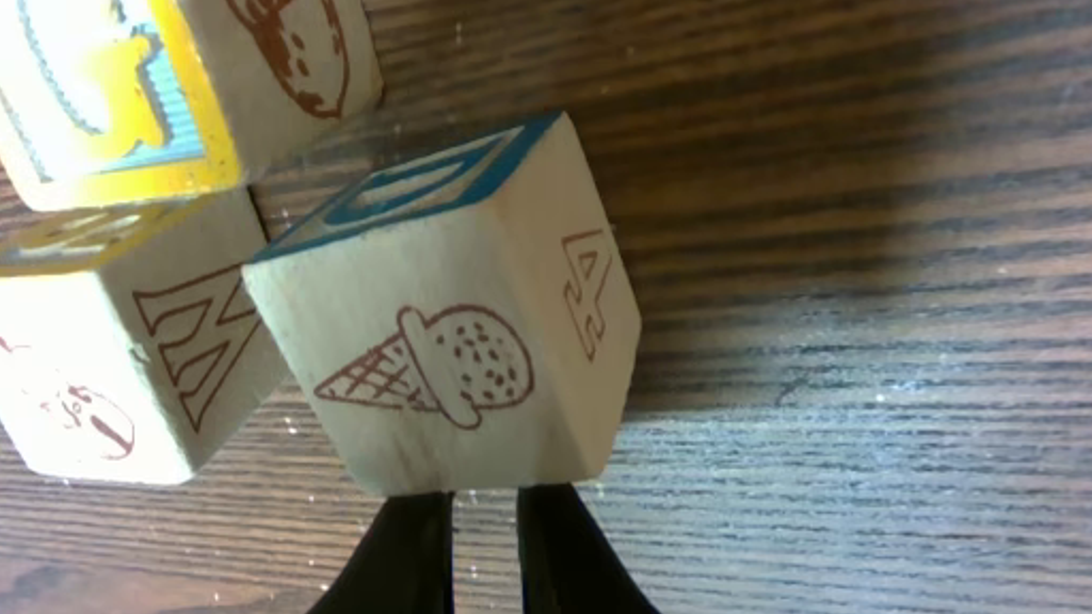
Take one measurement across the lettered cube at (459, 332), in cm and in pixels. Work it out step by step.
Physical span ≈ 4.0 cm
Edges: (302, 385), (626, 277)
Span in the image = √((626 − 302)² + (385 − 277)²) = 342 px
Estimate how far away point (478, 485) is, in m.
0.073
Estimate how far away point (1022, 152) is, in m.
0.071
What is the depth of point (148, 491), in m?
0.145
